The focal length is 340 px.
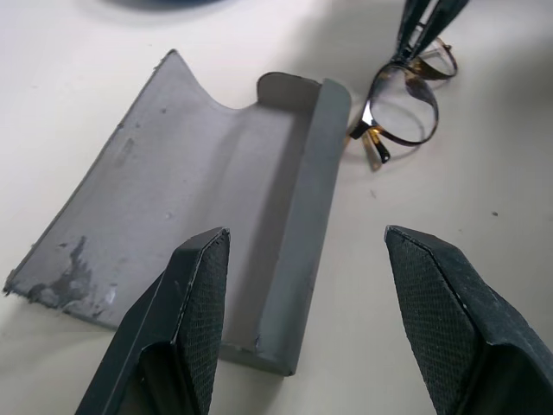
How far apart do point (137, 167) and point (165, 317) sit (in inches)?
5.16

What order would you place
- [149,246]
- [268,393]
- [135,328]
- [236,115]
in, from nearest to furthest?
[135,328] → [268,393] → [149,246] → [236,115]

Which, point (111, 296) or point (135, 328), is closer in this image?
point (135, 328)

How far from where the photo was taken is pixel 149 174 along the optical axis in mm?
183

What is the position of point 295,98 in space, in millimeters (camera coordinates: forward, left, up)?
(208, -11, 67)

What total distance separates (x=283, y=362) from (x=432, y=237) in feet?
0.23

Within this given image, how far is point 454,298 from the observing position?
6.6cm

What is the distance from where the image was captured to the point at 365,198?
184 millimetres

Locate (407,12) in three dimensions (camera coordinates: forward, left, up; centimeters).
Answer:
(19.2, -7.3, 11.2)

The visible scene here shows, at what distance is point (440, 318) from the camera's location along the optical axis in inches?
2.77

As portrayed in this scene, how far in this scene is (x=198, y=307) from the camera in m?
0.07

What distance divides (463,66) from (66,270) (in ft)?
0.89

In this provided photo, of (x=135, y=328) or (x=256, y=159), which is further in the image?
(x=256, y=159)

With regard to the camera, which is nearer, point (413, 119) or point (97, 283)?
point (97, 283)

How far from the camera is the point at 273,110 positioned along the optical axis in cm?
22.1

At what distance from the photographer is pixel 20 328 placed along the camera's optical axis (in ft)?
0.51

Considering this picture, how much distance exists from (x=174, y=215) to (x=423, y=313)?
0.14 meters

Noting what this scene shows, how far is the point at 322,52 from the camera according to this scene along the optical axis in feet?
0.85

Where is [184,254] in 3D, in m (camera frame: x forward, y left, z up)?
(0.079, 0.022, -0.011)

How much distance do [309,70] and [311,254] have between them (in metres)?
0.16

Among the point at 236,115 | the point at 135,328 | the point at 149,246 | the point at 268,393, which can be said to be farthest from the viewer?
the point at 236,115

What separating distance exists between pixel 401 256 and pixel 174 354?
6.4cm

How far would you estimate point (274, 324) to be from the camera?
122 millimetres
